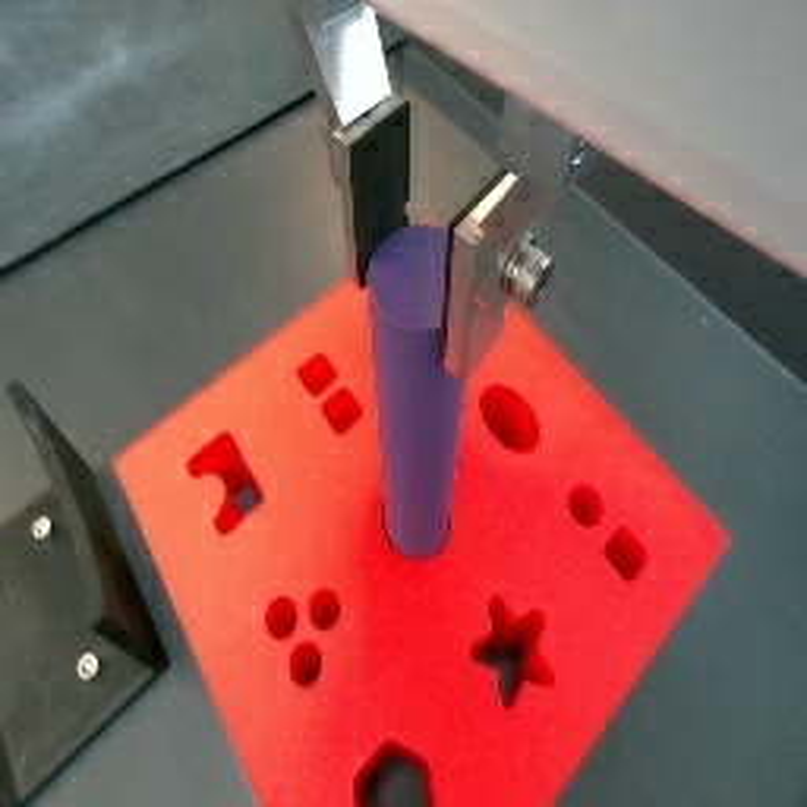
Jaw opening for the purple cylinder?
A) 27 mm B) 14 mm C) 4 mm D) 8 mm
A)

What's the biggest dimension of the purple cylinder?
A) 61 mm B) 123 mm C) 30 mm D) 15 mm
B)

